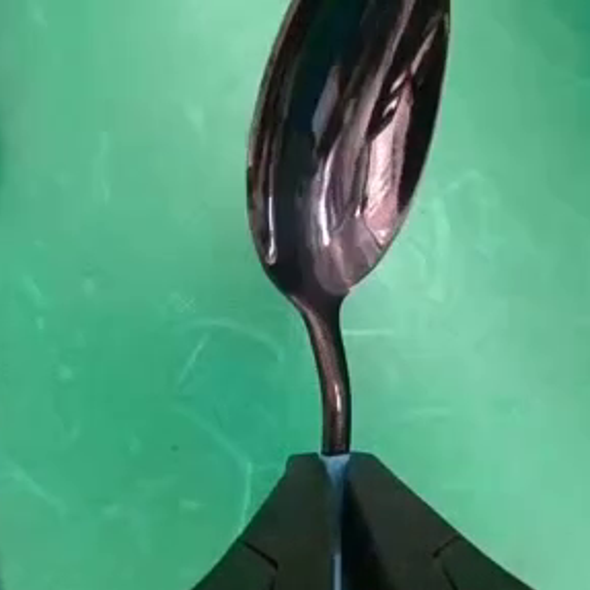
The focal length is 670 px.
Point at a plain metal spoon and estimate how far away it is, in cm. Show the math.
Location: (356, 64)
Opposite edges: (249, 193), (396, 230)
Size in the image = sqrt((396 - 249)^2 + (230 - 193)^2) = 152 px
True size: about 2.4 cm
Distance from the camera = focal length * true size / size in the image = 670 * 2.4 / 152 = 10.6 cm
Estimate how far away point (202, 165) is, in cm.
18.1
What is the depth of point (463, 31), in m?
0.178
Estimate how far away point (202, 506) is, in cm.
18.6
